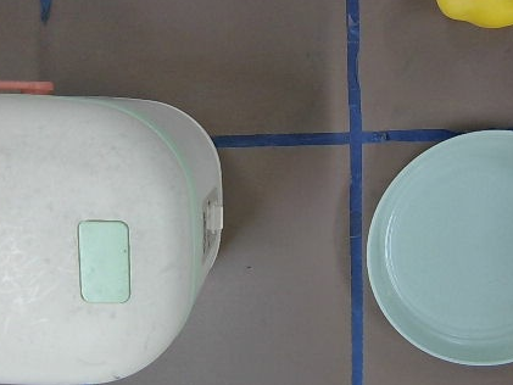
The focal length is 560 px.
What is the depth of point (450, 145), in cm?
44.9
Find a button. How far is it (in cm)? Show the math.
Pixel: (102, 239)
Endpoints: (104, 221), (104, 302)
Span in the image = 302 - 221 = 81 px
True span ≈ 4.5 cm
Distance from the camera = focal length · true span / span in the image = 560 · 4.5 / 81 = 31.1 cm
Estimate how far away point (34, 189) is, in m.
0.288
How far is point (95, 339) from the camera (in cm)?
30.6
